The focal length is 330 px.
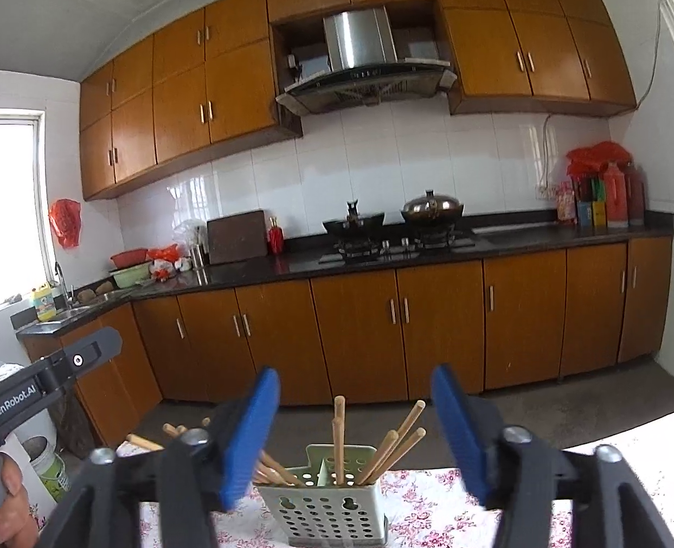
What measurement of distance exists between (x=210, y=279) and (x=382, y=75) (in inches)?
52.48

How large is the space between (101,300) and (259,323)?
1.121 metres

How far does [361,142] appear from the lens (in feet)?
6.031

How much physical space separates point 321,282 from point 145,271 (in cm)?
140.1

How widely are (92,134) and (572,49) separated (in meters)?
3.060

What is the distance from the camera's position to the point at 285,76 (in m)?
1.615

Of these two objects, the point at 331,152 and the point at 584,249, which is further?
the point at 331,152

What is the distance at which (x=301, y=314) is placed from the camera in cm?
151.2

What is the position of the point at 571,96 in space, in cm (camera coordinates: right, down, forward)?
(118.0, -94.0, 121.7)

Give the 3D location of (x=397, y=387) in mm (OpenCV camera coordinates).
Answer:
(289, 546, 1522)

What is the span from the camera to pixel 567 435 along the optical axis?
103.8cm

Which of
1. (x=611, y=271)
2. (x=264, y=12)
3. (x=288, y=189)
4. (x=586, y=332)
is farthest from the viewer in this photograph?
(x=288, y=189)

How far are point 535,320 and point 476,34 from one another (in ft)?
4.718

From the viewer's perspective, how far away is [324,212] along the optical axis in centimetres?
196.4

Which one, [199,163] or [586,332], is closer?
[586,332]

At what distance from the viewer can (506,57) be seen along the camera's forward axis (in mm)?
1246

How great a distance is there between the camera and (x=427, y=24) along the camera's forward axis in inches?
60.97

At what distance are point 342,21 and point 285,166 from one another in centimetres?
94.3

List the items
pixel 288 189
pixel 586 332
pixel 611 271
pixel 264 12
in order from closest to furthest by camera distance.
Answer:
1. pixel 611 271
2. pixel 586 332
3. pixel 264 12
4. pixel 288 189

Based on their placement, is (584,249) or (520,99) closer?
(584,249)

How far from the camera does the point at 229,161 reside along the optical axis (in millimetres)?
2018

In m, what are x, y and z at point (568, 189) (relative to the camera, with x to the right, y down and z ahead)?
(1.341, -0.515, 1.564)

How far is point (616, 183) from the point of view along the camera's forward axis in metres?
1.237
